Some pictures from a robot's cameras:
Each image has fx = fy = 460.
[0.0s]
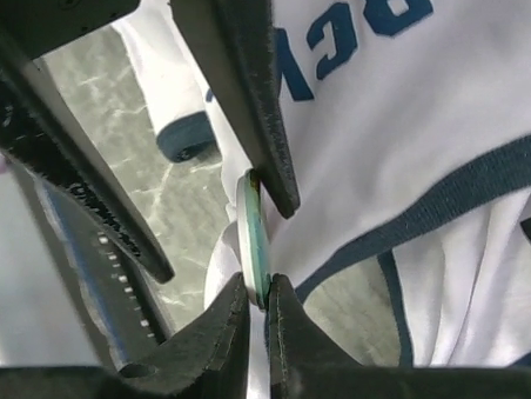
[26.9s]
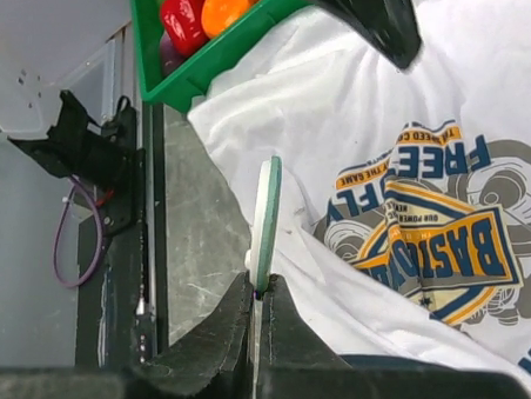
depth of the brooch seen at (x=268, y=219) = 0.125 metres
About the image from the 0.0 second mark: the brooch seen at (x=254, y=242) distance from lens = 0.125 metres
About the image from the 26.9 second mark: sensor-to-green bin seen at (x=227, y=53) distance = 0.551 metres
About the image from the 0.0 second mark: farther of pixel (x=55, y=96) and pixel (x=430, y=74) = pixel (x=430, y=74)
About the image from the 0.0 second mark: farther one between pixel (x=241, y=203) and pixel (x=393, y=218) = pixel (x=393, y=218)
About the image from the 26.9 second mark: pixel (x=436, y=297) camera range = 0.340 metres
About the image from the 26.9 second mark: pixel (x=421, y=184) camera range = 0.378 metres
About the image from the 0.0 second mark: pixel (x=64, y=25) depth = 0.137 metres
